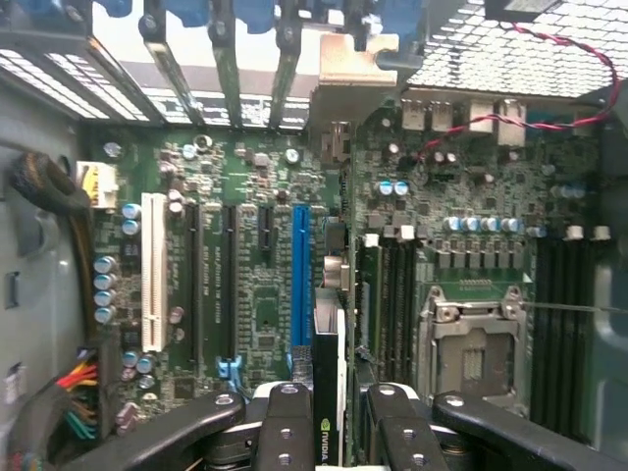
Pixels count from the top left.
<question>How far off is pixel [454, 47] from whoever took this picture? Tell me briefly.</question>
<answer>6.1in or so.</answer>
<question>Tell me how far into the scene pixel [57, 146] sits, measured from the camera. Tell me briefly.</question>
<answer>Depth: 7.4in.</answer>
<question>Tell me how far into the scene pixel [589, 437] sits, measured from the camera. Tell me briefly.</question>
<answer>The camera is 10.4in from pixel [589, 437].</answer>
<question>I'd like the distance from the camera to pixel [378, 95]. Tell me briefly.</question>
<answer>Around 5.1in.</answer>
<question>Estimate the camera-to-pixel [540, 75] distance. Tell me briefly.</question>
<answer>Approximately 7.2in.</answer>
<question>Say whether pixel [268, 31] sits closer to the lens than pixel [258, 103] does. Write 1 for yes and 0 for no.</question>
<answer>1</answer>
